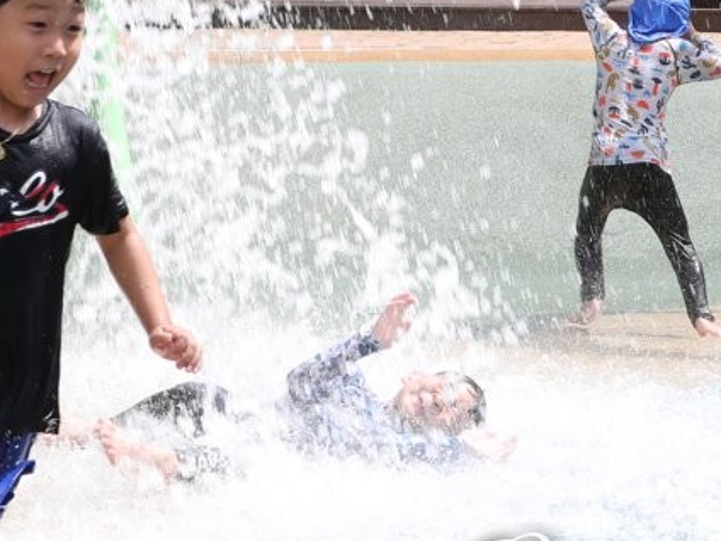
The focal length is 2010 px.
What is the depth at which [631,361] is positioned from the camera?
24.2ft

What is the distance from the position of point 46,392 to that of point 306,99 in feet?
29.7

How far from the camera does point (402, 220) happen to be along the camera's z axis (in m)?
10.1

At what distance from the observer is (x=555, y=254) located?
9624mm

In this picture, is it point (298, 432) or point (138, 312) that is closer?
point (138, 312)

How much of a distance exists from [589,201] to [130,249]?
450 cm

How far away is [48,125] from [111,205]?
0.19 m

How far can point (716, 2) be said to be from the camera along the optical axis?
1938cm

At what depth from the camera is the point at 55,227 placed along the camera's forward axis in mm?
3456

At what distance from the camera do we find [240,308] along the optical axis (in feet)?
26.3

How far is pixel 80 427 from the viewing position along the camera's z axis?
202 inches

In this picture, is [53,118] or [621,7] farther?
[621,7]

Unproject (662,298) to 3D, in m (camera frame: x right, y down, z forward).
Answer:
(1.30, 0.12, 8.84)

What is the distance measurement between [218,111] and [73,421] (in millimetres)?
6806

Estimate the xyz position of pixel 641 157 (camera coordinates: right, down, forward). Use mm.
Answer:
(1069, -432, 7754)

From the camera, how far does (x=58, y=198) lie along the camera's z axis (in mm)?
3445

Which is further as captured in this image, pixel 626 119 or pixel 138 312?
pixel 626 119

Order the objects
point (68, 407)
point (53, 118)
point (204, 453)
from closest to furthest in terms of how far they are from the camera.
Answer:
point (53, 118), point (204, 453), point (68, 407)

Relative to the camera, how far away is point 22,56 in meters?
3.33

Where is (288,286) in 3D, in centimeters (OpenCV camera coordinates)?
(-31, 7, 851)

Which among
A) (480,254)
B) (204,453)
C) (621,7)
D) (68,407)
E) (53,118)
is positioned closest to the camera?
(53,118)

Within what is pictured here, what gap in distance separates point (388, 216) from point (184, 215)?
1291 millimetres

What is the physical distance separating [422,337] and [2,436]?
14.1ft
